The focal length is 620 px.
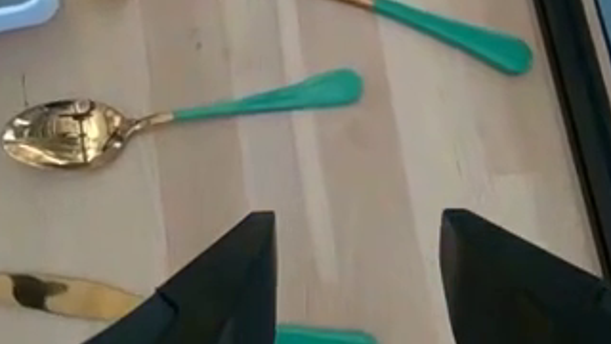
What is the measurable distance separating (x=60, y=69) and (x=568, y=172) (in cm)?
30.5

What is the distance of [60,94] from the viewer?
365mm

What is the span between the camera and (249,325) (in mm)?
83

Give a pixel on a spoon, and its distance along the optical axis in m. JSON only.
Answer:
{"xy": [180, 115], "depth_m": 0.363}

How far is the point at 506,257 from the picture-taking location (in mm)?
85

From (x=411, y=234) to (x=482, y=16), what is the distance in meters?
0.141

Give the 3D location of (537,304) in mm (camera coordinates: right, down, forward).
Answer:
(27, 15, 72)

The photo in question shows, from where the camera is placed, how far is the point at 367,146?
0.363 m

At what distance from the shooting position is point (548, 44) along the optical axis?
37.3 cm

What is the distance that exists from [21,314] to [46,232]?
1.81 inches

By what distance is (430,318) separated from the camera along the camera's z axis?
348 mm

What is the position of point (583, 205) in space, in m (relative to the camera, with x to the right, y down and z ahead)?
(0.160, 0.019, 0.359)

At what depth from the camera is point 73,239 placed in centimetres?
35.1

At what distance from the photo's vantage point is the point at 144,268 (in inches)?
13.75

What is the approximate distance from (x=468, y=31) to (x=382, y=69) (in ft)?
0.189
